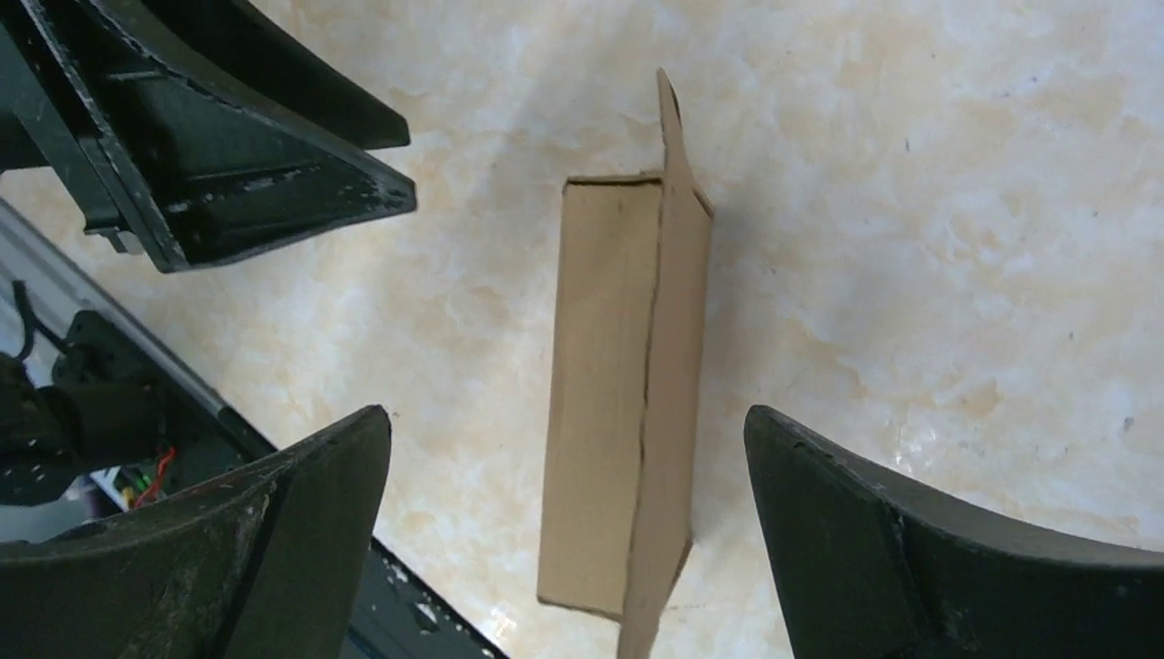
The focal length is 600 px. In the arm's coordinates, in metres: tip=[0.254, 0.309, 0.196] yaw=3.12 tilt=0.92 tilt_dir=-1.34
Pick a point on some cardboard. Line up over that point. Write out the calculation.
Cardboard: pixel (636, 218)
Going straight down, the gripper lands at: (641, 387)
Error right in the picture ≈ -0.001 m
Error up in the picture ≈ 0.065 m
Picture right, in the arm's axes = (cos(yaw), sin(yaw)) = (cos(3.12), sin(3.12)) = (-1.000, 0.022)
Picture up, in the arm's axes = (-sin(yaw), cos(yaw)) = (-0.022, -1.000)
Move = error right · picture right + error up · picture up = -0.001 · (-1.000, 0.022) + 0.065 · (-0.022, -1.000) = (0.000, -0.065) m
Goal = tip + move = (0.254, 0.309) + (0.000, -0.065) = (0.254, 0.244) m
Length of the move = √(0.000² + (-0.065)²) = 0.065 m
Already lined up (within 0.02 m)? 0.065 ≥ 0.02, so no
